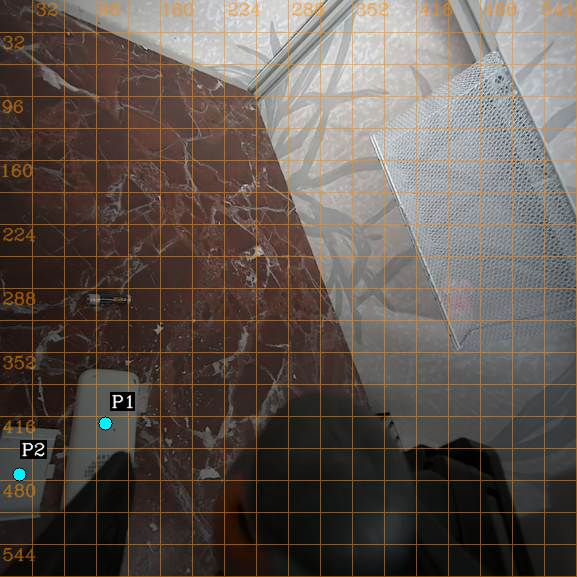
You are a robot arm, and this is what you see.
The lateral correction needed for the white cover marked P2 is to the left.
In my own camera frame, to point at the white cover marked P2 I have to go down.
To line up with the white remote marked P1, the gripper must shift left.
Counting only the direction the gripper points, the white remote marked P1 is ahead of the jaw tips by 14.4cm.
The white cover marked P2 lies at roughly 24.6cm from the camera.
